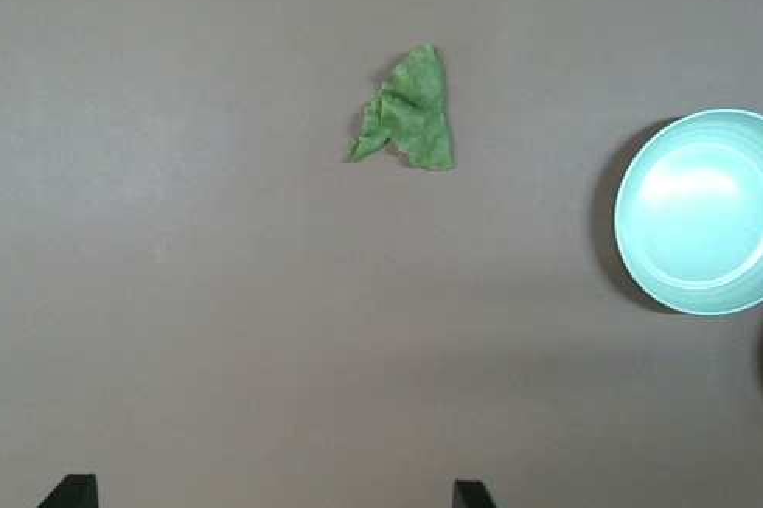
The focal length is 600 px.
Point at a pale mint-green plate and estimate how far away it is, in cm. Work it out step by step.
Location: (714, 210)
Endpoints: (709, 111), (709, 316)
Apparent size = 316 - 111 = 205 px
True size ≈ 19.9 cm
Depth = focal length · true size / apparent size = 600 · 19.9 / 205 = 58.2 cm
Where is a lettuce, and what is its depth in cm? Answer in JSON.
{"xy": [406, 112], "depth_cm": 57.0}
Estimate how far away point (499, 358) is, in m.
0.620
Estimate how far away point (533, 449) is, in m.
0.631
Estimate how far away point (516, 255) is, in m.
0.608
